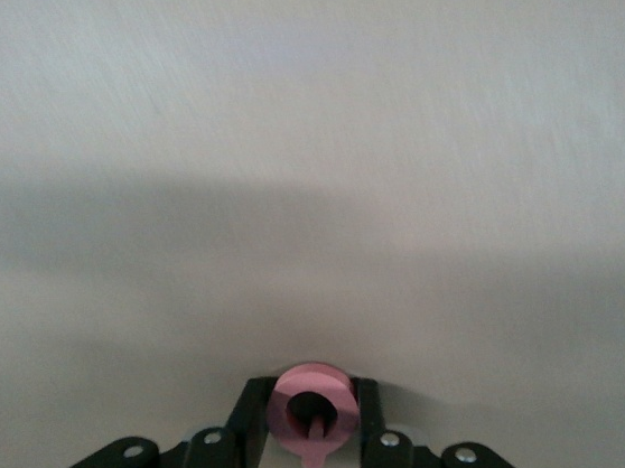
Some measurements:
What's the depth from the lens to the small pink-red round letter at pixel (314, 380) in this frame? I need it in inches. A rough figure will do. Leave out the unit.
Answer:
6
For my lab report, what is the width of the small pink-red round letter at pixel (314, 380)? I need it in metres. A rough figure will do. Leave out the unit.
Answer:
0.03
